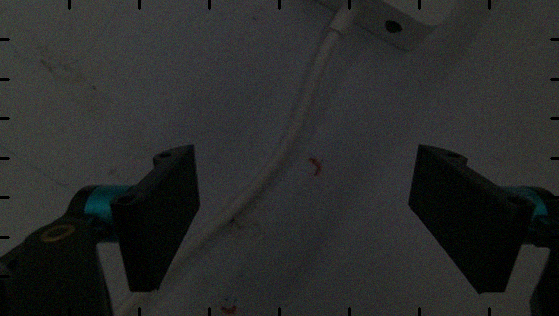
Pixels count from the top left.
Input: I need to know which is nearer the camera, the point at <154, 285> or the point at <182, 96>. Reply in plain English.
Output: The point at <154, 285> is nearer the lens.
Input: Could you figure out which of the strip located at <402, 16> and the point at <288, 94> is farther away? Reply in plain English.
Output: The point at <288, 94>, it's more distant.
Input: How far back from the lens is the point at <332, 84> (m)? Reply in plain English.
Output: Maybe 0.163 metres.
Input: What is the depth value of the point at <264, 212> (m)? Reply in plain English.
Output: Looks like 0.162 metres.
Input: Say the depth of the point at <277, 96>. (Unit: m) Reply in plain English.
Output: The camera is 0.165 metres from the point at <277, 96>.
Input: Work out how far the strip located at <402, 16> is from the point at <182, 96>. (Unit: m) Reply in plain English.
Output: Roughly 0.125 metres in a straight line.
